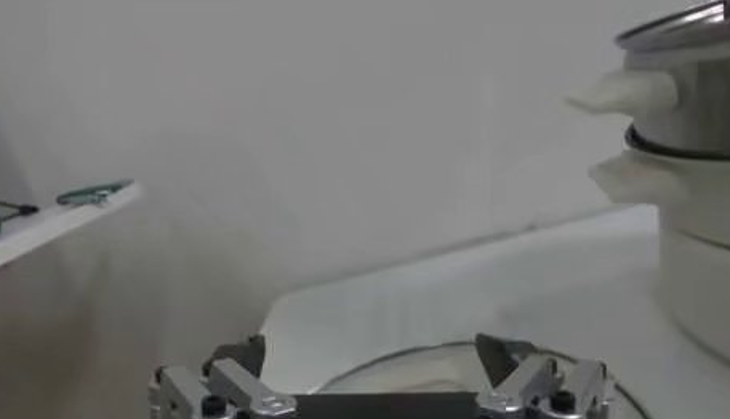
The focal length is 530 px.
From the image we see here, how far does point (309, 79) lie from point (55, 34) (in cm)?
34.0

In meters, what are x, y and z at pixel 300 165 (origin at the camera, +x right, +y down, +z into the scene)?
(-0.086, -0.057, 0.691)

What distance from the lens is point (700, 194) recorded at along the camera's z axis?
1.036 feet

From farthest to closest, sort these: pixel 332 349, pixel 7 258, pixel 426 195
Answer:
pixel 426 195
pixel 332 349
pixel 7 258

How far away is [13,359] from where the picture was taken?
813mm

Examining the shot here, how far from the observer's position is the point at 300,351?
0.541m

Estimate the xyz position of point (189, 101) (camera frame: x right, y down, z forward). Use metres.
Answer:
(-0.229, -0.140, 0.679)

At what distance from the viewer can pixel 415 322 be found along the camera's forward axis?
53.1 cm

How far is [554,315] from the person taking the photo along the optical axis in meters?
0.469

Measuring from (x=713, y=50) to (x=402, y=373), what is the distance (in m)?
0.318

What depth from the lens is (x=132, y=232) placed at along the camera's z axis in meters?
0.737

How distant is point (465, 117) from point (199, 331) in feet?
1.600

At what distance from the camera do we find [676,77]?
304mm

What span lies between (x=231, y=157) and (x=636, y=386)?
0.530 m

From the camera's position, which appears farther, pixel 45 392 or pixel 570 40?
pixel 45 392

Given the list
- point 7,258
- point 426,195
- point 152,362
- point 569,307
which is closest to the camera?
point 7,258

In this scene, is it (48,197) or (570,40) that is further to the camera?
(48,197)

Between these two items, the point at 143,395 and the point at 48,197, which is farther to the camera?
the point at 143,395

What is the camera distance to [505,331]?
46.9 centimetres

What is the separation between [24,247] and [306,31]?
1.293 feet

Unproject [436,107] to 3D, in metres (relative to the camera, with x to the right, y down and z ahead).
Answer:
(0.087, -0.125, 0.657)

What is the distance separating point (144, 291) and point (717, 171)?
2.336 ft

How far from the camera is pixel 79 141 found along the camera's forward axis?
0.706 m
